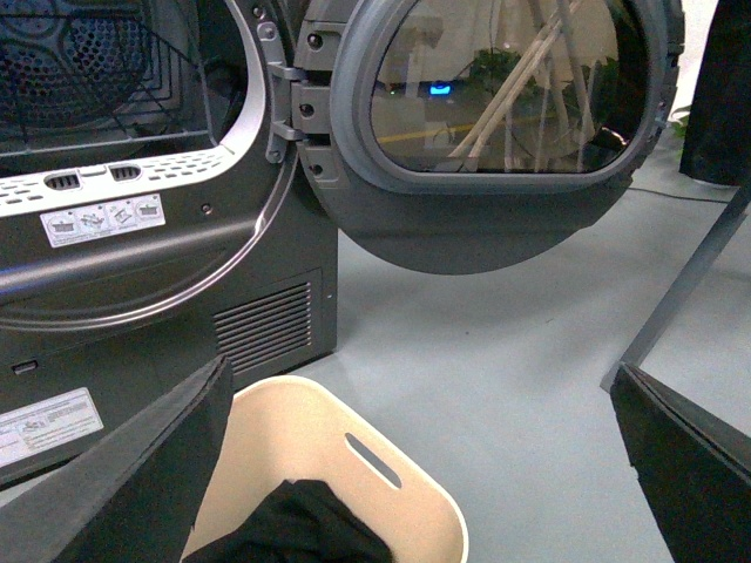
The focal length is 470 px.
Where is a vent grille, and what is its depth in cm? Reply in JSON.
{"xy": [264, 330], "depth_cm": 73.6}
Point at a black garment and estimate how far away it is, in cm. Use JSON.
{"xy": [295, 529], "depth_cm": 49.6}
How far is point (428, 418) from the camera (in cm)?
75.4
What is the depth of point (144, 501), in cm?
7.0
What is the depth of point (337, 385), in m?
0.813
